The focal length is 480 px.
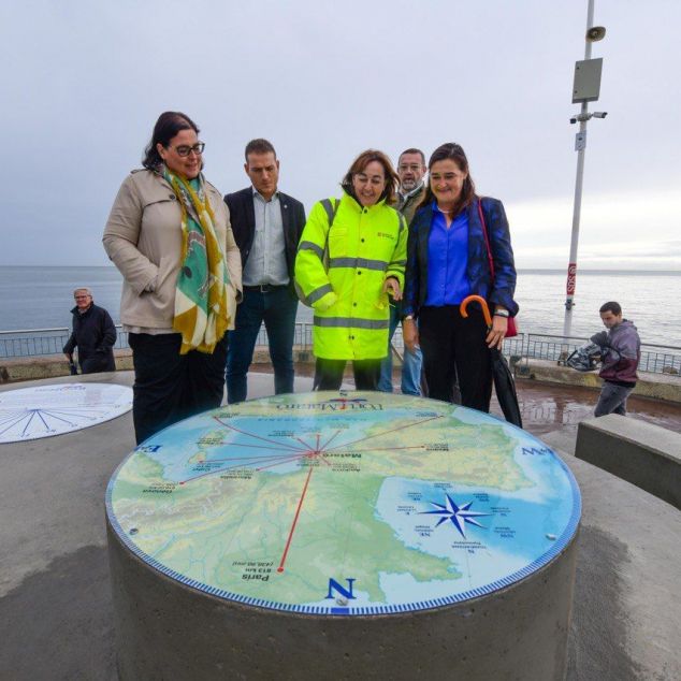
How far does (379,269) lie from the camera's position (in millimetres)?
3805

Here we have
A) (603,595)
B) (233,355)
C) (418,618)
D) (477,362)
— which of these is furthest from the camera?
(233,355)

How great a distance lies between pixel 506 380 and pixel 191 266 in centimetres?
236

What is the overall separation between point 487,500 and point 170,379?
2.22m

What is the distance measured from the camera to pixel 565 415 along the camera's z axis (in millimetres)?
7852

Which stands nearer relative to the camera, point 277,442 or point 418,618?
point 418,618

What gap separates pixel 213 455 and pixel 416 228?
241 cm

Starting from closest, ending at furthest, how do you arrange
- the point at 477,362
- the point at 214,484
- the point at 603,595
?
the point at 214,484, the point at 603,595, the point at 477,362

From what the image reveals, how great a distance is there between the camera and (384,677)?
138 centimetres

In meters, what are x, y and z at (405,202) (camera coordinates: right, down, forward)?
(0.67, -1.42, 4.93)

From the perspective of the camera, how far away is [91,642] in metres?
2.14

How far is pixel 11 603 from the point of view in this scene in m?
2.33

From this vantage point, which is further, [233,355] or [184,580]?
[233,355]

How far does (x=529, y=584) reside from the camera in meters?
1.51

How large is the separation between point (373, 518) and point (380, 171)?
8.87 ft

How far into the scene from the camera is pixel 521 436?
2.67 meters

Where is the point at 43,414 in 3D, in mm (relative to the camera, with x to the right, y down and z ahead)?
(-2864, 710, 4625)

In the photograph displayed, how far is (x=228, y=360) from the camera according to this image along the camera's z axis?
4.61m

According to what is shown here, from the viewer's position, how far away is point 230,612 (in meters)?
1.39

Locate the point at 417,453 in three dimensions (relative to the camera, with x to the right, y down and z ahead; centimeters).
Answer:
(38, 56, 239)

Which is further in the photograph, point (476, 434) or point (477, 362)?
point (477, 362)

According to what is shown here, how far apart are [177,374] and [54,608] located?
147cm

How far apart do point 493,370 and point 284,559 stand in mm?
2512
